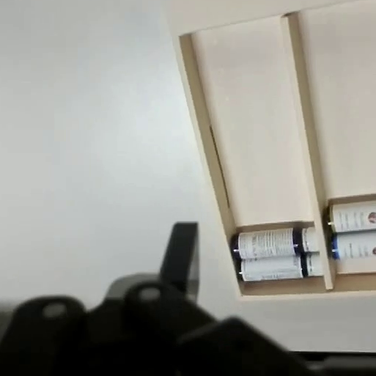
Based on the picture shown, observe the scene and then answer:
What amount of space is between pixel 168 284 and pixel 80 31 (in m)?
0.392

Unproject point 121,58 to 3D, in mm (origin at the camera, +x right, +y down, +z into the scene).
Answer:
(-56, -112, 471)

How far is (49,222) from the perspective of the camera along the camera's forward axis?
56.6cm

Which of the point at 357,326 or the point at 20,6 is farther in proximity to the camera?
the point at 357,326

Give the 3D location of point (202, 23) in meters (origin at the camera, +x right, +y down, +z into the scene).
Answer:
(0.012, -0.126, 0.412)

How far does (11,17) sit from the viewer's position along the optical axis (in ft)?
1.591

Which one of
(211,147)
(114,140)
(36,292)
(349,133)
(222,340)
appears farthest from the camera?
(36,292)

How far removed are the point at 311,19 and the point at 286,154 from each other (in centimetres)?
11.4

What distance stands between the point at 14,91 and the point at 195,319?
0.453 m

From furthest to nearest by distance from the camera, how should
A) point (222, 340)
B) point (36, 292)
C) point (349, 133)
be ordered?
point (36, 292)
point (349, 133)
point (222, 340)

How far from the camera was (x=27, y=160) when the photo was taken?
1.779ft

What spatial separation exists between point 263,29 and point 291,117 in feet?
0.246

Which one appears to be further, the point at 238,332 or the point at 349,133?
the point at 349,133

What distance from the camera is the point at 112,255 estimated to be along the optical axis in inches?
22.07

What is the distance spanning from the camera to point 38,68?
1.633ft

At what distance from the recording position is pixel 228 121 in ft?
1.517

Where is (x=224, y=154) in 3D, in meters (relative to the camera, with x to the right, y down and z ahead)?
(0.032, -0.029, 0.476)

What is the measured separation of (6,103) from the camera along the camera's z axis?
1.713 ft

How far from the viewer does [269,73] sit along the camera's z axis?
0.434 meters

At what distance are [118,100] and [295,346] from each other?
0.299 meters

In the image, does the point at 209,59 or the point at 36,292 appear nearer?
the point at 209,59

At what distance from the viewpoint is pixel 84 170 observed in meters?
0.528

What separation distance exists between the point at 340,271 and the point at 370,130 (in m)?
0.137
